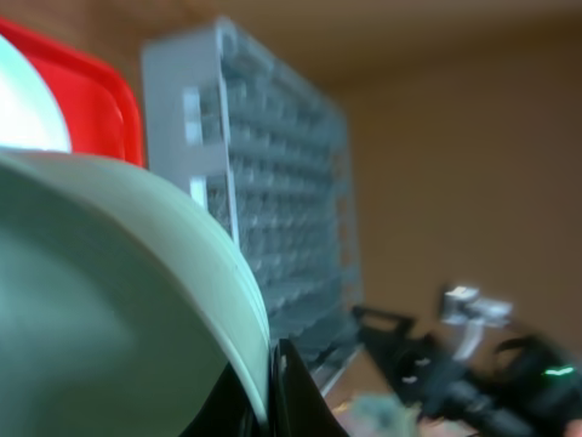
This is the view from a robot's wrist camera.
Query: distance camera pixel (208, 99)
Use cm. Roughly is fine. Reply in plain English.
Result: In this image, the depth of pixel (208, 99) is roughly 41 cm.
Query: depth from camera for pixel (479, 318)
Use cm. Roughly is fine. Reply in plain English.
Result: Judging by eye, pixel (479, 318) is 41 cm from the camera.
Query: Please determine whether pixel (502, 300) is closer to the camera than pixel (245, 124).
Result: nope
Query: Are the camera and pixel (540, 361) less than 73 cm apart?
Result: yep
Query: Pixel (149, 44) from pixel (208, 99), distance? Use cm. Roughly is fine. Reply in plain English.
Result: Taking depth into account, pixel (149, 44) and pixel (208, 99) are 11 cm apart.
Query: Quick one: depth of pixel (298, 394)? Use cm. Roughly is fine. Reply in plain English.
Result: Measured from the camera, pixel (298, 394) is 6 cm away.
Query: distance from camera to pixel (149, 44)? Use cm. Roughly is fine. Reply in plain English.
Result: The distance between the lens and pixel (149, 44) is 44 cm.
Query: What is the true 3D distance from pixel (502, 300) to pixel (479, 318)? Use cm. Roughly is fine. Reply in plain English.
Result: Pixel (502, 300) and pixel (479, 318) are 48 cm apart.
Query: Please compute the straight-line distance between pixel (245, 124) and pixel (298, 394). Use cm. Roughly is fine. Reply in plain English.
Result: The vector from pixel (245, 124) to pixel (298, 394) has a length of 47 cm.
